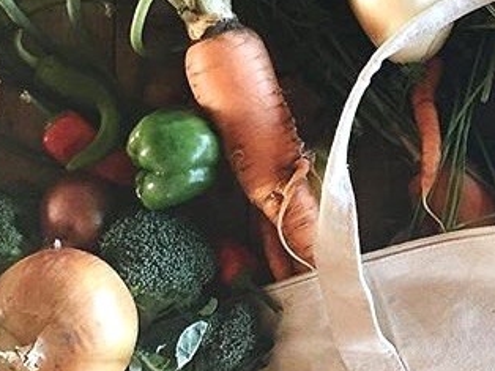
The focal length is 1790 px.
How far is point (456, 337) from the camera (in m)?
0.974
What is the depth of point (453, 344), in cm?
97.5
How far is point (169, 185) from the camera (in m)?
0.978
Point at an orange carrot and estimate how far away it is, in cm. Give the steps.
Location: (254, 131)
Edges: (213, 27), (311, 264)
Size in the image = √((311 - 213)² + (264 - 27)²) = 256 px
Actual size ≈ 14.1 cm
Depth = focal length × actual size / size in the image = 1790 × 14.1 / 256 = 98.6 cm
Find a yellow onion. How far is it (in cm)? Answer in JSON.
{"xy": [59, 327], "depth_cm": 94.0}
